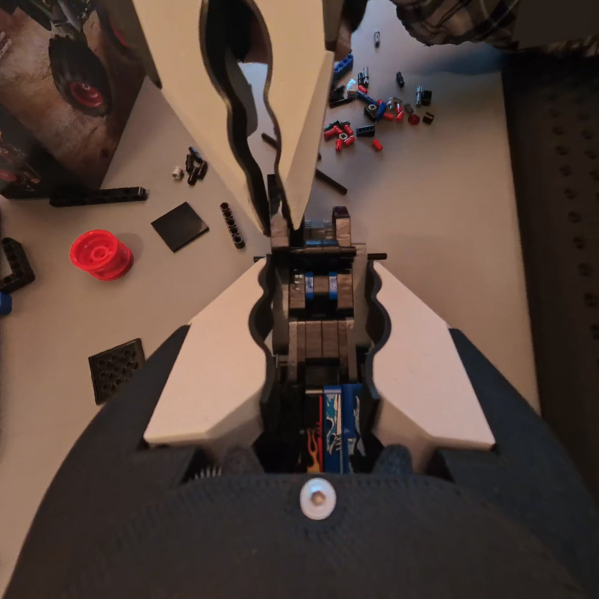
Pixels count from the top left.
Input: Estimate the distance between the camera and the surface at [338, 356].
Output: 141 millimetres
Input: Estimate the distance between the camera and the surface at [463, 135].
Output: 256 millimetres
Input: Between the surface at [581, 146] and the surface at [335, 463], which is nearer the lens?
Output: the surface at [335, 463]
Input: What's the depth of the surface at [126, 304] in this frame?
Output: 217 millimetres
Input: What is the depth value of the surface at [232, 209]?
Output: 240 millimetres
